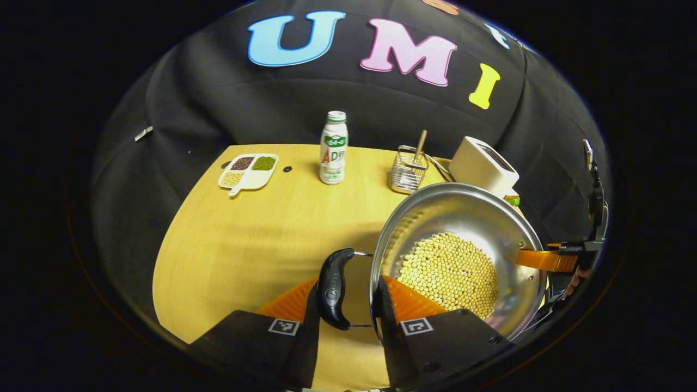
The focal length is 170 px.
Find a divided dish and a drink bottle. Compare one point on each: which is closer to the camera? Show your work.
Divided dish: pixel (248, 170), depth ≈ 43.4 cm
Drink bottle: pixel (333, 150), depth ≈ 38.1 cm
Comparison: 38.1 < 43.4
Closer: drink bottle
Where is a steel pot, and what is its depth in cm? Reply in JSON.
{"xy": [463, 217], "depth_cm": 22.7}
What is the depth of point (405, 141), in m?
0.706
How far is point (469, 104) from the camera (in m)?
0.537
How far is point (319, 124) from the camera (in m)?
0.614
